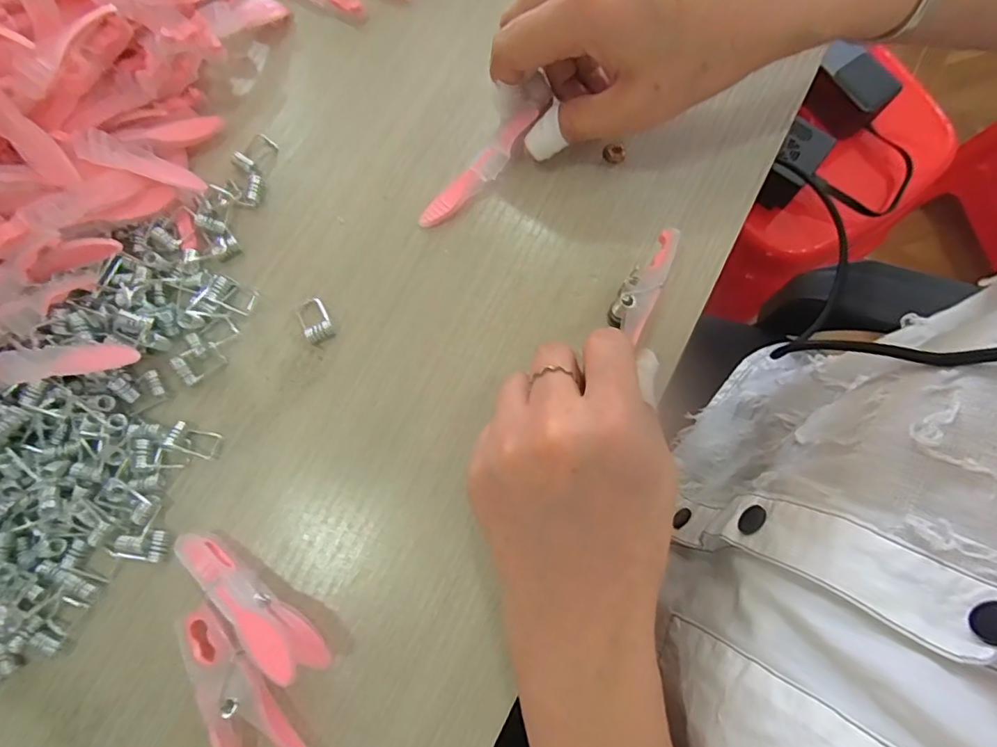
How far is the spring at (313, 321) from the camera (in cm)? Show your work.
Endpoints: (306, 300), (324, 342)
Real span ≈ 2.2 cm
Span in pixels = √((324 − 306)² + (342 − 300)²) = 46 px
Focal length ≈ 530 px
Depth = focal length × real span / span in pixels = 530 × 2.2 / 46 = 25.3 cm
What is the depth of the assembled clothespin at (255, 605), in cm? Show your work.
Endpoints: (179, 536), (296, 673)
Real span ≈ 7.4 cm
Span in pixels = √((296 − 179)² + (673 − 536)²) = 180 px
Depth = focal length × real span / span in pixels = 530 × 7.4 / 180 = 21.8 cm
